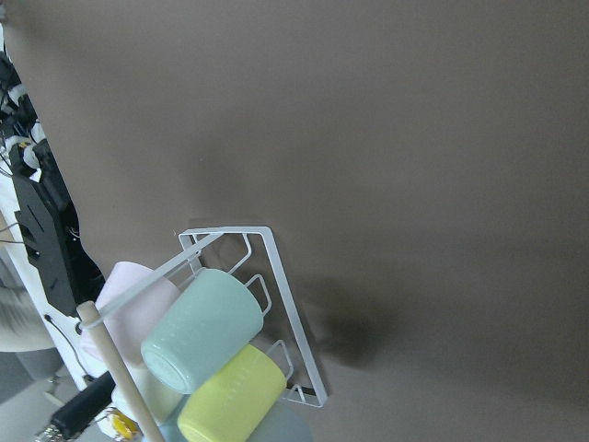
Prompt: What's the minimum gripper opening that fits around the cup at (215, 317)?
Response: 2.5 inches

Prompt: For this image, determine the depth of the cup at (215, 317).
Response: 13.6 inches

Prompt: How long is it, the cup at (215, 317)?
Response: 3.9 inches

